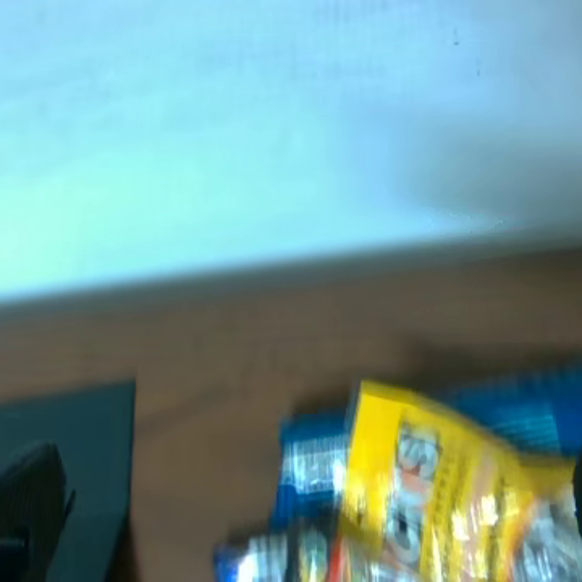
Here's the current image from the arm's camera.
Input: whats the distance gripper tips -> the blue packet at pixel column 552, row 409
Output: 19 cm
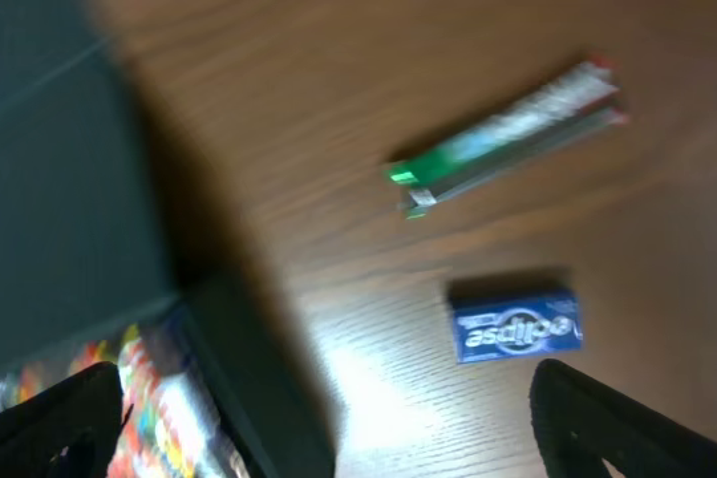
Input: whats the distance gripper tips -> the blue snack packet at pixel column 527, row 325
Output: 22 cm
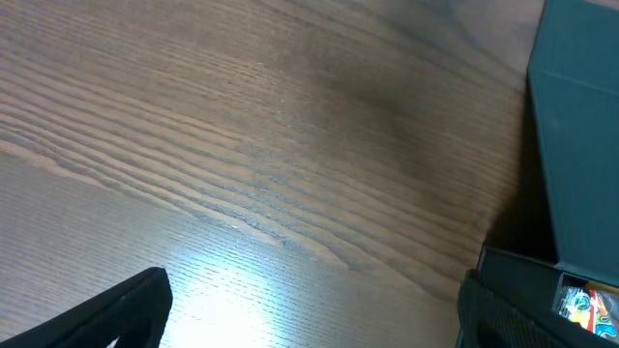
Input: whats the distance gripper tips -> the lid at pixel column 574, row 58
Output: 34 cm
